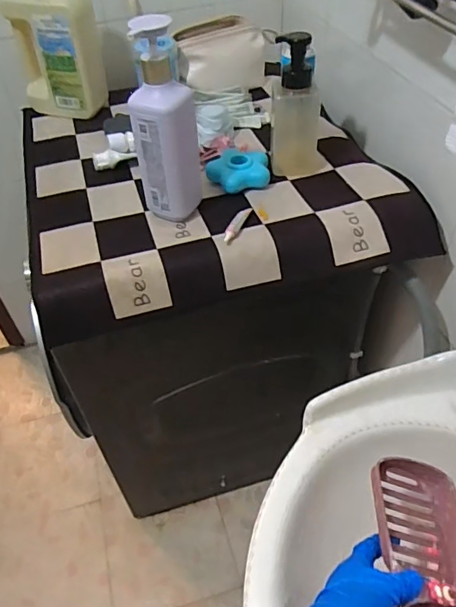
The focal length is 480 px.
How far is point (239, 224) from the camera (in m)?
0.69
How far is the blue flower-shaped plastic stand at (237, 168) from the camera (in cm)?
77.6
